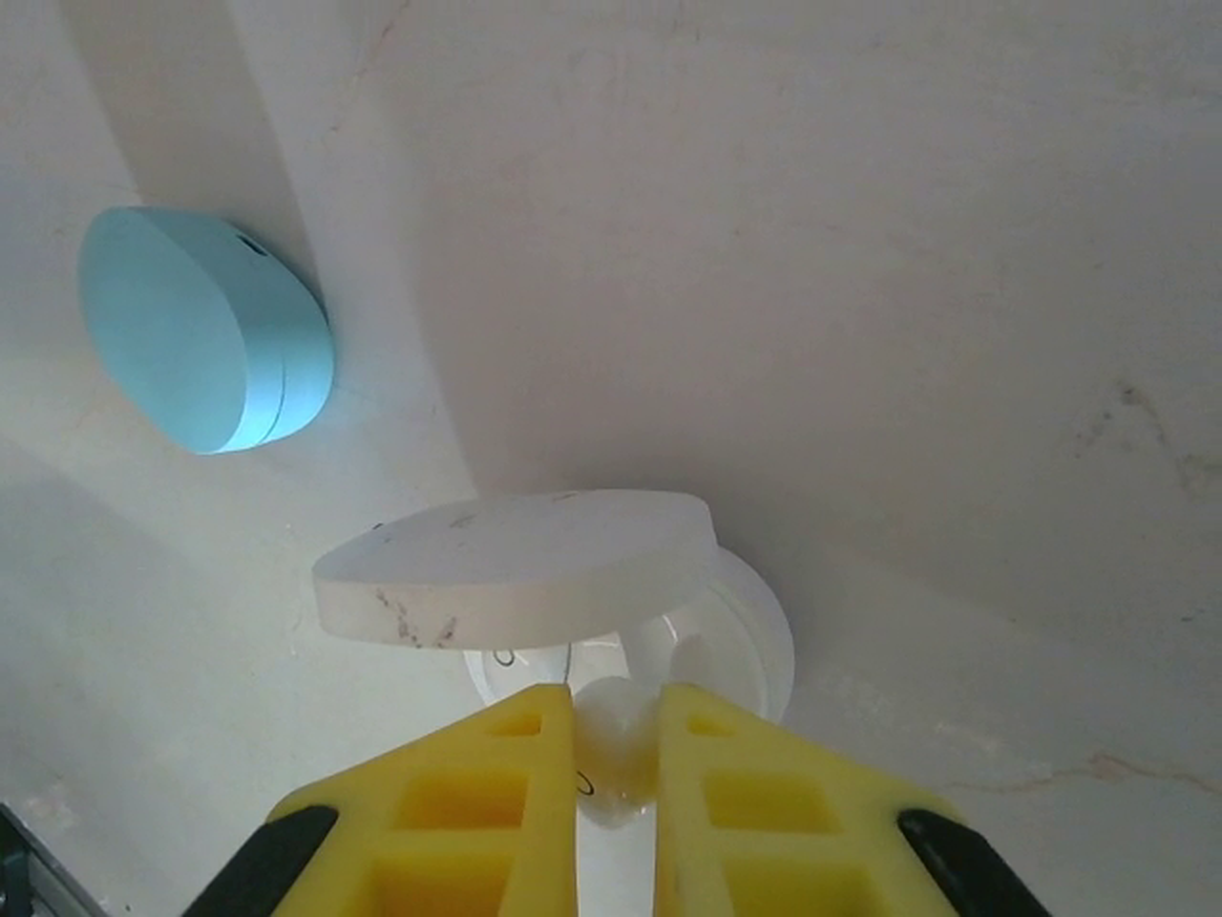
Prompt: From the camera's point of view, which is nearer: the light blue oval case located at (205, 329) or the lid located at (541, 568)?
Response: lid

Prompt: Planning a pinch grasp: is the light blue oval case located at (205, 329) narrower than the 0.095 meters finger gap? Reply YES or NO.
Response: YES.

